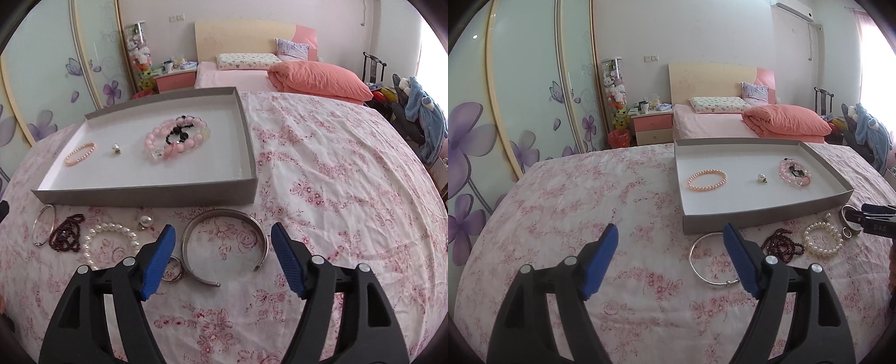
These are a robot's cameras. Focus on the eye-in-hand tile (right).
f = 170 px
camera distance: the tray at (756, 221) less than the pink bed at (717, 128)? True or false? true
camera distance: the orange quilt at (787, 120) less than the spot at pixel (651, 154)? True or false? false
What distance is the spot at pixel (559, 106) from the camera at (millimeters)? 1029
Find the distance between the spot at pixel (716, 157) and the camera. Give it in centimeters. 33.9
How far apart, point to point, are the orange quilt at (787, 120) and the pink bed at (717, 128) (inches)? 22.5
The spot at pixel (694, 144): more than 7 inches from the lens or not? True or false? true
